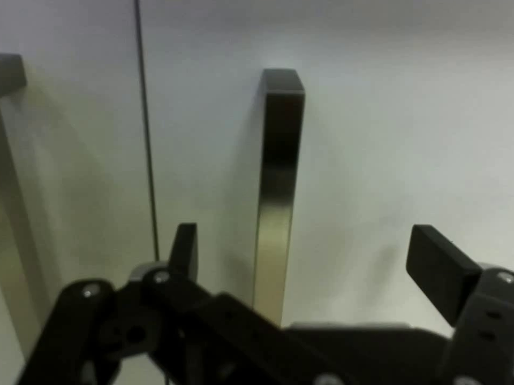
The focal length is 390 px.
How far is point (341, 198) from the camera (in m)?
0.170
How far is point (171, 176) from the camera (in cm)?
16.9
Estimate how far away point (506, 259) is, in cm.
18.2
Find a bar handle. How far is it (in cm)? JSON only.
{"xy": [279, 197], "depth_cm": 14.0}
